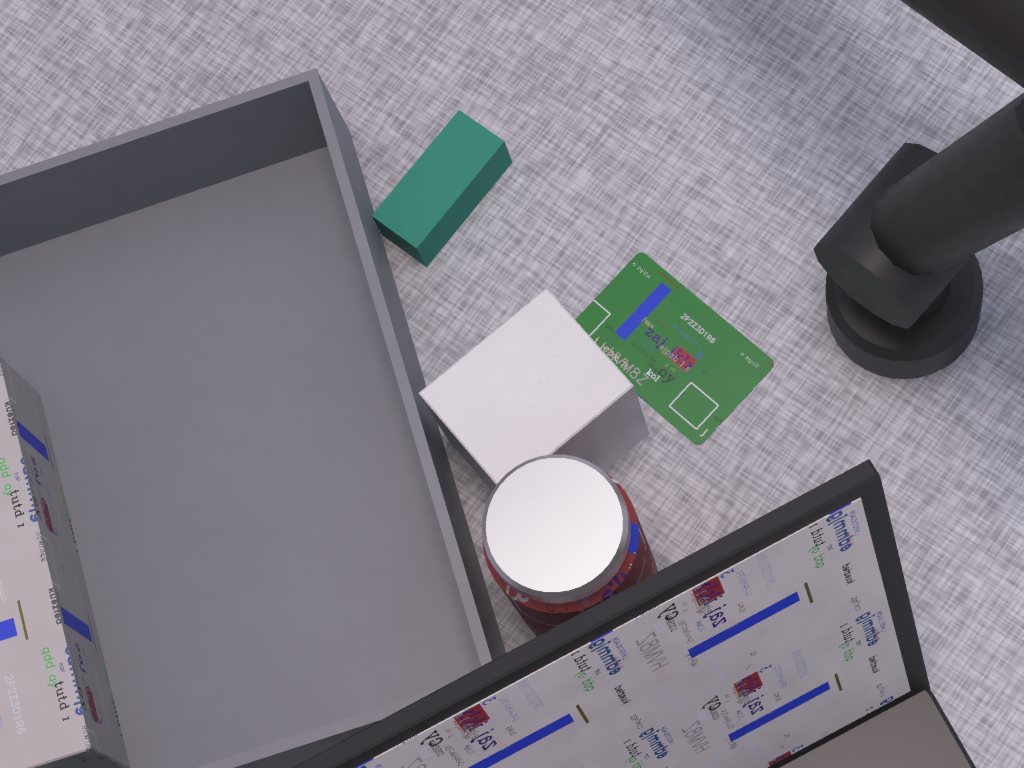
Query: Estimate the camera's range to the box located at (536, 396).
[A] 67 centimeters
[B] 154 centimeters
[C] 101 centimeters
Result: [C]
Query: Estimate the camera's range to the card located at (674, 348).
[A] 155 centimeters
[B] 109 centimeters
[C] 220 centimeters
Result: [B]
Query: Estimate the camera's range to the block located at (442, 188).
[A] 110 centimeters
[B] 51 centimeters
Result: [A]
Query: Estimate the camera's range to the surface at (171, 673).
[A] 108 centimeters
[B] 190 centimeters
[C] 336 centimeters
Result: [A]
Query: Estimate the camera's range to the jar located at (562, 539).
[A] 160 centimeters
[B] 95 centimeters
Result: [B]
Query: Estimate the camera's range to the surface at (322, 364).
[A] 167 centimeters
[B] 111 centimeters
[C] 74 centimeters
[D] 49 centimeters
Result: [B]
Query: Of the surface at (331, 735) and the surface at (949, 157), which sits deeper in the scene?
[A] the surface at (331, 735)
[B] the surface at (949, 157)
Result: [A]
